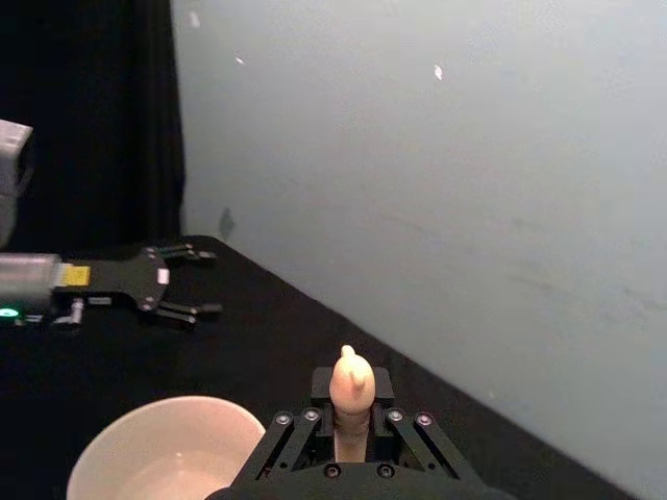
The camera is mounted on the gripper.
Operator: Estimate, in the real 3D scene, the distance from the spot at (433, 341) to the spot at (215, 141). Report lengths in millimetres. Digits only.
Robot: 607
Operator: Which is closest to the camera between the spot at (282, 345) and the spot at (491, 361)?
Robot: spot at (491, 361)
Operator: How far is the spot at (433, 341) from me, looking through this camera in millimetres? Digits only.
Robot: 532
Operator: How far is the spot at (94, 111) from me, looking through this camera in millimetres? Digits only.
Robot: 869
Operator: Measure how far the spot at (94, 111) and the spot at (544, 301) are from each other. Report lengths in millimetres. Digits only.
Robot: 922
Operator: The spot at (652, 129) from the spot at (282, 345), distance in millimetres? Digits only.
Robot: 454
